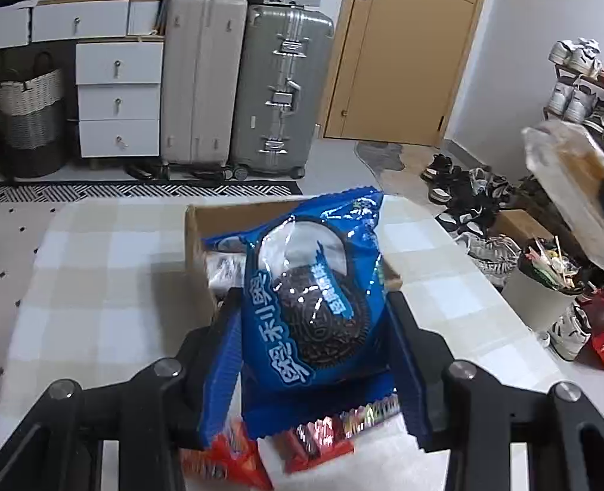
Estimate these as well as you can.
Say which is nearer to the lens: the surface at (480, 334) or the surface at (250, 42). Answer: the surface at (480, 334)
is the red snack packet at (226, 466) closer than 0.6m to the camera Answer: yep
